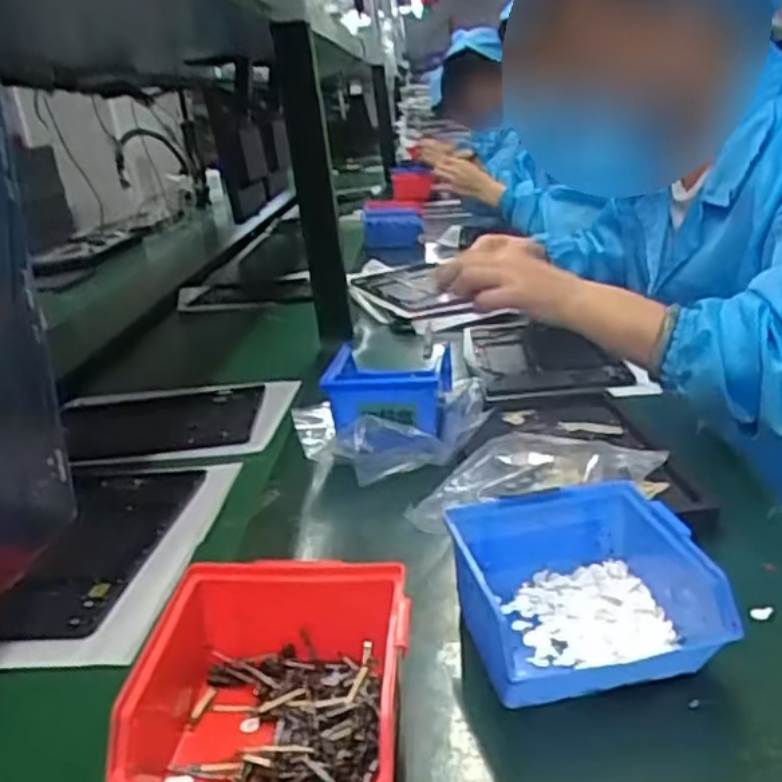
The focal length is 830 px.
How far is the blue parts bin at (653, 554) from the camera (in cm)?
46.3
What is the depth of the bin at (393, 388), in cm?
77.9
